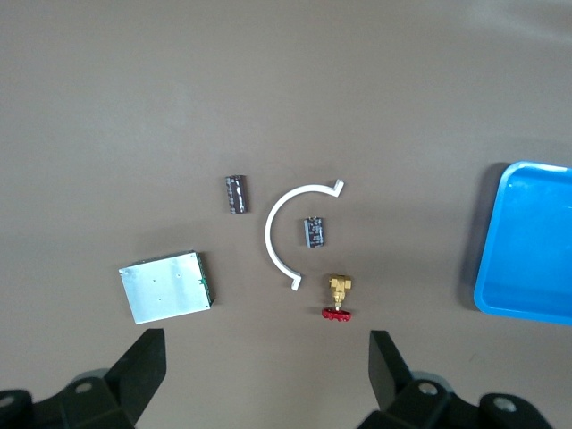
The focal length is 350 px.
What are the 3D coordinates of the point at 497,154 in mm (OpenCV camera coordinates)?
(354, -109, 584)

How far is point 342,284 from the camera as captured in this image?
0.58 metres

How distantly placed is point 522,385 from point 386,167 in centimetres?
48.8

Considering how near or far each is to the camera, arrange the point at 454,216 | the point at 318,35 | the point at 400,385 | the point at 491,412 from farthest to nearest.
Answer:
the point at 454,216 > the point at 318,35 > the point at 400,385 > the point at 491,412

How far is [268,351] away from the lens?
2.051 ft

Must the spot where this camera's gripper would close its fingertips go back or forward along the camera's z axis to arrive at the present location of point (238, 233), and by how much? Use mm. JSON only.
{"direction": "forward", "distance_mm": 430}

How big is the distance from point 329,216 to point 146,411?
0.49 metres

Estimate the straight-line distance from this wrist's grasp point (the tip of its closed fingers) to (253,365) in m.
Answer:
0.51

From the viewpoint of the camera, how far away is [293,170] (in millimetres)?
581

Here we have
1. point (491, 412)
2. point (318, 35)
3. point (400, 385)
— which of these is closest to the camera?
point (491, 412)

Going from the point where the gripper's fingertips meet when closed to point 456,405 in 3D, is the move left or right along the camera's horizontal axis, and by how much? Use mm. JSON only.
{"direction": "right", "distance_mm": 61}

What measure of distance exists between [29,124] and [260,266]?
44.7 cm

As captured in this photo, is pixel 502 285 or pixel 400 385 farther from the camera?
pixel 502 285

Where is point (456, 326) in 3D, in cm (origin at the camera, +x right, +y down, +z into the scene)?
(30.4, 19.7, 62.6)

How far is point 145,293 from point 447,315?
528 mm

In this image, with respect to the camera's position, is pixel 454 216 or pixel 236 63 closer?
pixel 236 63

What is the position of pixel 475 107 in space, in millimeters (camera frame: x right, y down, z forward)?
(312, -185, 573)

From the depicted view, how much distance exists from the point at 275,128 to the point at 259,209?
5.42 inches

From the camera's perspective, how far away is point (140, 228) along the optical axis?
1.934 ft

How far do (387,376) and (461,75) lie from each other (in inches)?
23.10

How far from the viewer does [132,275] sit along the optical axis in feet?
1.85

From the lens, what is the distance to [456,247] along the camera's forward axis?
60.5 cm

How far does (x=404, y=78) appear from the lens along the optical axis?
564 mm

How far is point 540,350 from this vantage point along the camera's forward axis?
63.6 cm

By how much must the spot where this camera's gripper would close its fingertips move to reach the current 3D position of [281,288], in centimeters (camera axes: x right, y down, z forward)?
(-0.2, 6.0, 44.5)

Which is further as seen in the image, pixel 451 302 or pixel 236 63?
pixel 451 302

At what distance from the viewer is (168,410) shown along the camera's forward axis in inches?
25.10
